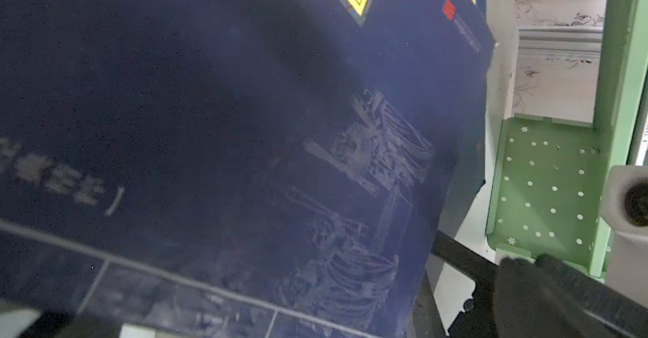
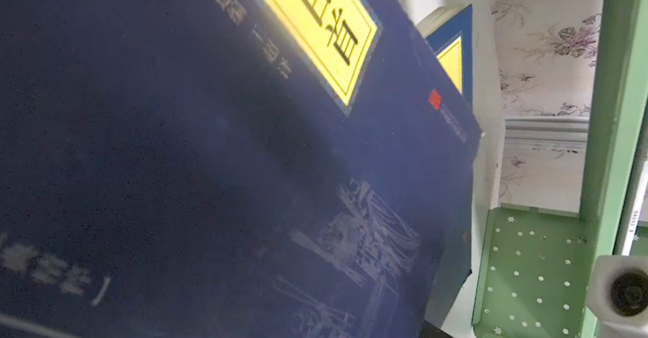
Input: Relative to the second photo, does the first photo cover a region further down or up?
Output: down
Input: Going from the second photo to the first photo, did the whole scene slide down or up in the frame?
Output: up
